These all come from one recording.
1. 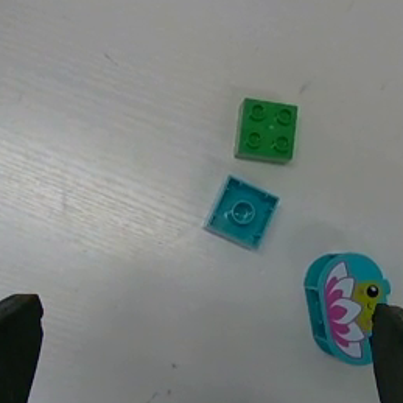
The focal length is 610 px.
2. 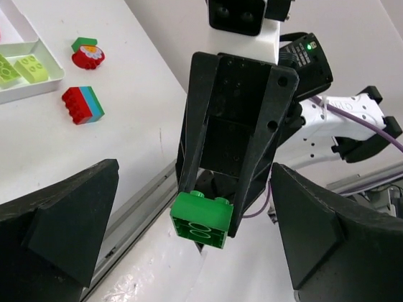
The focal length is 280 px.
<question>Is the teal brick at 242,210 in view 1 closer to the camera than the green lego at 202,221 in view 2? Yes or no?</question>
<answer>No</answer>
